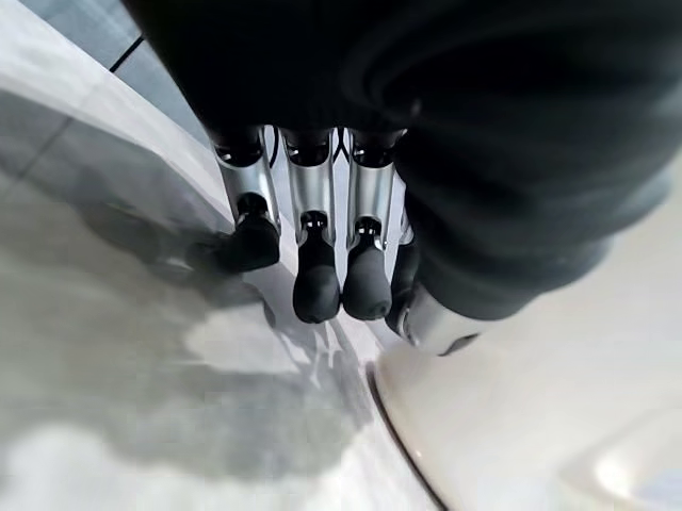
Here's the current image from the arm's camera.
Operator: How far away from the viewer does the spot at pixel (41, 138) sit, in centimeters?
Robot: 8.9 cm
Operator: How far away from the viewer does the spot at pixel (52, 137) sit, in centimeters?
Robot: 9.4 cm
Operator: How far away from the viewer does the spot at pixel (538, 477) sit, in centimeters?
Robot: 16.8 cm
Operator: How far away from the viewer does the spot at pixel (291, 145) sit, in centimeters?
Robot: 11.5 cm
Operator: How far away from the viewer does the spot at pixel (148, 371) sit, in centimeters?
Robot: 6.7 cm
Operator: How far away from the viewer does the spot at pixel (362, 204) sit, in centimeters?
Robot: 13.5 cm
